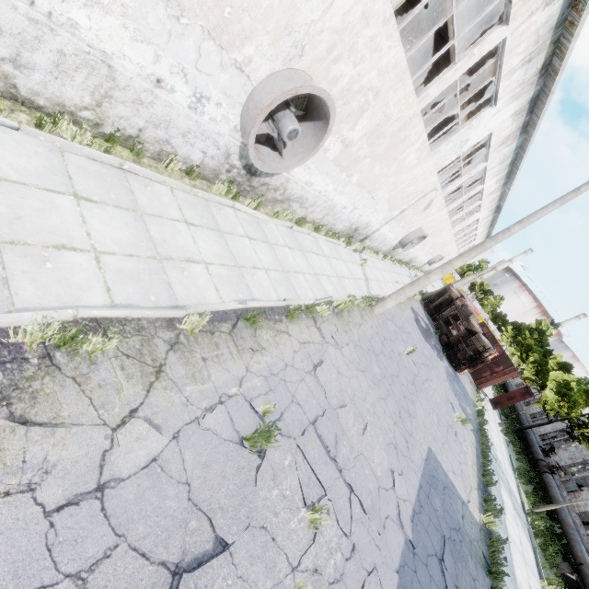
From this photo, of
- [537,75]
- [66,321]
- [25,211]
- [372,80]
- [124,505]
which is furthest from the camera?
[537,75]

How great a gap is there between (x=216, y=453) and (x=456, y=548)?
7311 mm

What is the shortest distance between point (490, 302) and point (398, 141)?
81.7 m

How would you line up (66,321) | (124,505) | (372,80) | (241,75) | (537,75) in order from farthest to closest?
(537,75), (372,80), (241,75), (66,321), (124,505)

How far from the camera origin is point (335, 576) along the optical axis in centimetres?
425

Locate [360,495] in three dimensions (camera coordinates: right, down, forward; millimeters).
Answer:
(1236, 3777, 5531)

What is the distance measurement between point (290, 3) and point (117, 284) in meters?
5.46

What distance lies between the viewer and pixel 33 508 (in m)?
2.43

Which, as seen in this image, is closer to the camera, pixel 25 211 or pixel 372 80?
pixel 25 211

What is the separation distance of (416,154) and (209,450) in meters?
12.4

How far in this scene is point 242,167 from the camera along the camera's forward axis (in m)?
7.90

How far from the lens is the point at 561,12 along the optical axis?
27.5 ft

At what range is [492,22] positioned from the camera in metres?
12.0

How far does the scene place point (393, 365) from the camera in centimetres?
1113

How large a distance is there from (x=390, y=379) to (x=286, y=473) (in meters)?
6.61

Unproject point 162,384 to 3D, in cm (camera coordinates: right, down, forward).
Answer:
(-172, 117, 384)

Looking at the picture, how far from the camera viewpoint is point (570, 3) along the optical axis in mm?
8211

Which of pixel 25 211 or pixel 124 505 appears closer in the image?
pixel 124 505

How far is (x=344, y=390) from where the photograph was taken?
7.34m

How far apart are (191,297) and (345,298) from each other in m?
6.38

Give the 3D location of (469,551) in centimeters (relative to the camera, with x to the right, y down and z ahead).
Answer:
(463, 679, 777)

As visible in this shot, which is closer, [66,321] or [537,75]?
[66,321]

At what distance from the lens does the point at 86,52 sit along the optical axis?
4344 millimetres
